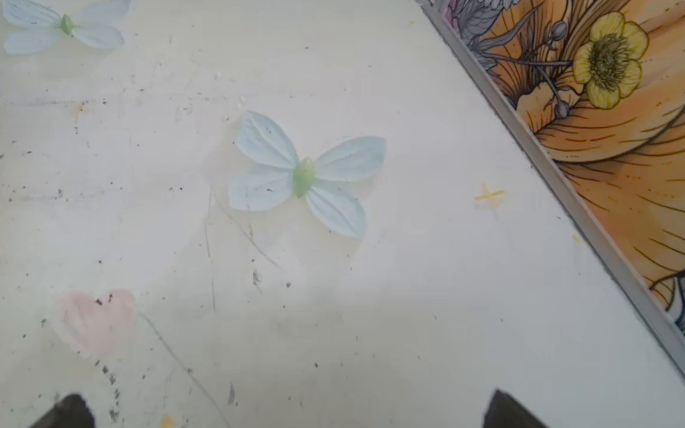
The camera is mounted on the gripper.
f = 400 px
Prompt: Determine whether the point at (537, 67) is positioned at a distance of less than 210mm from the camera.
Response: no

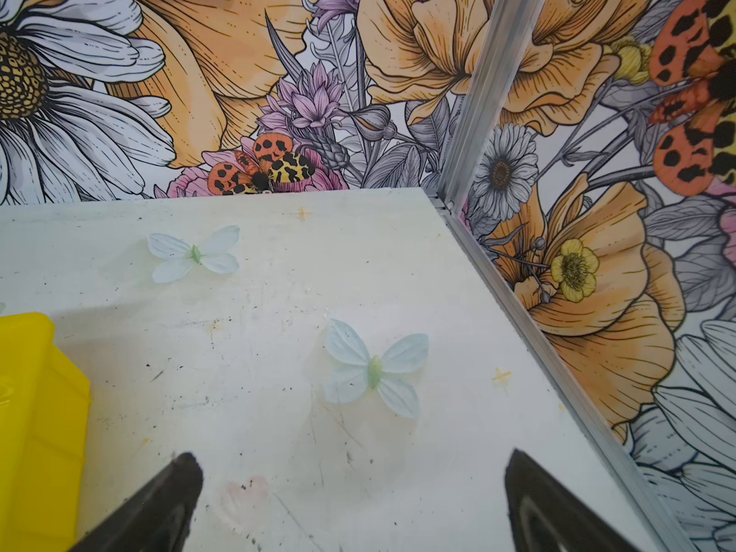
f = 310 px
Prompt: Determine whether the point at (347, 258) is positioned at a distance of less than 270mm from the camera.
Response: no

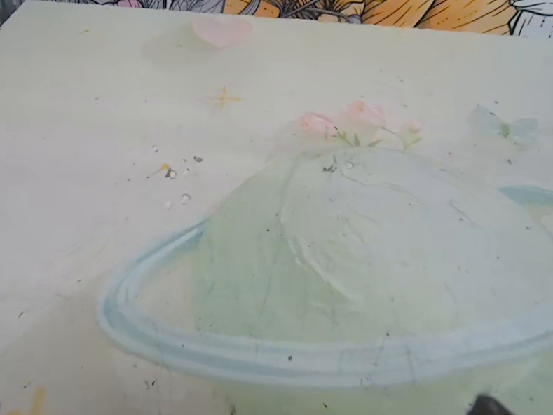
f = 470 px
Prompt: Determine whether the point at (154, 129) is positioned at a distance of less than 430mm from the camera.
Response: yes

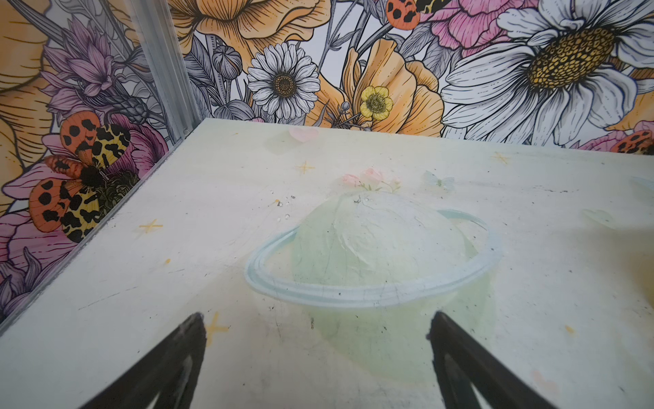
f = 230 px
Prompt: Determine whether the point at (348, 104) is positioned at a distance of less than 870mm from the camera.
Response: yes

